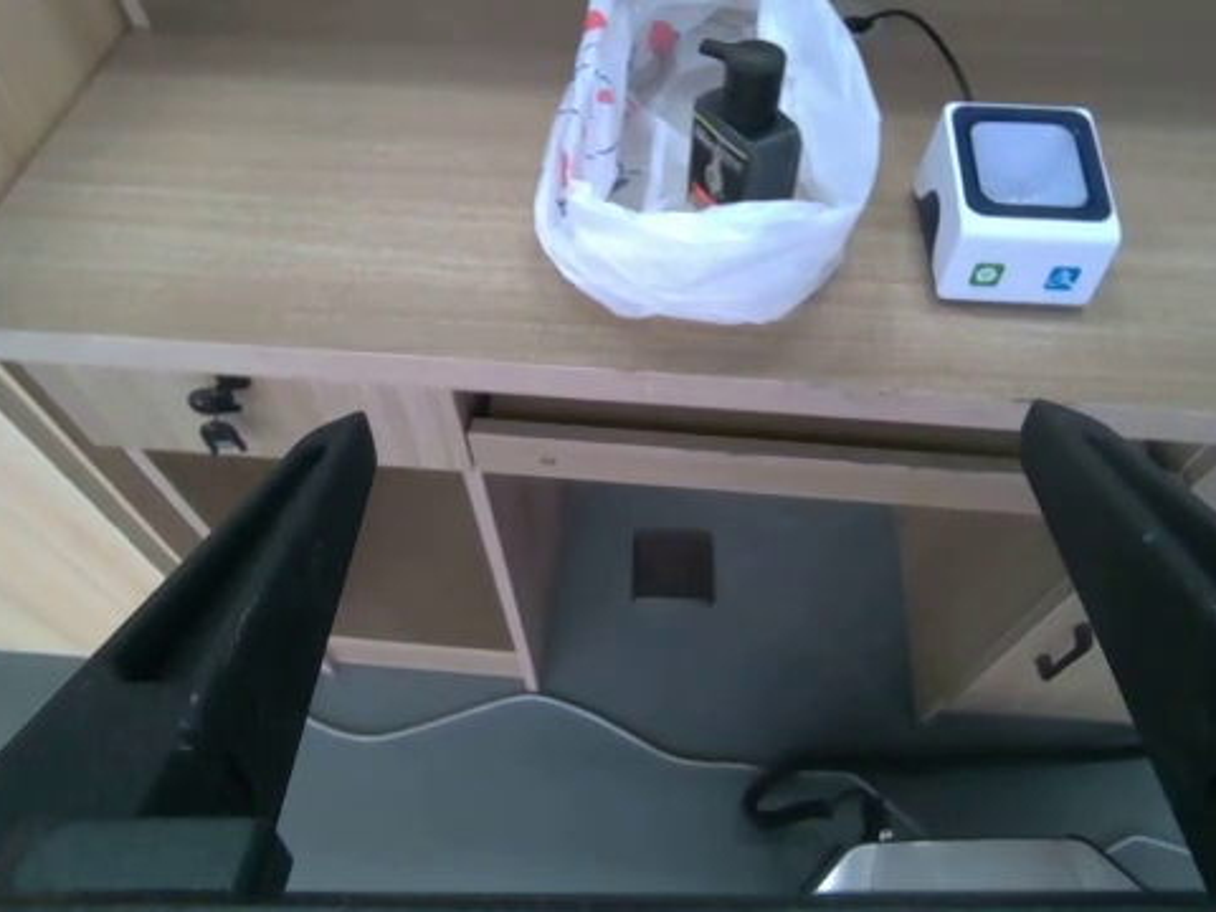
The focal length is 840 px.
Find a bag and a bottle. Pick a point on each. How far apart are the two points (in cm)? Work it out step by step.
Bag: at (725, 264), depth ≈ 42.6 cm
Bottle: at (748, 138), depth ≈ 43.7 cm
Gap across the image ≈ 7.0 cm
Depth gap = 43.7 − 42.6 = 1.1 cm
Straight-line distance = √(gap across the image² + depth gap²) = √(7.0² + 1.1²) = 7.1 cm
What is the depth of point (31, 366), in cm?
53.0
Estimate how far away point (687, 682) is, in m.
1.075
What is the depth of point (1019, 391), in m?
0.470
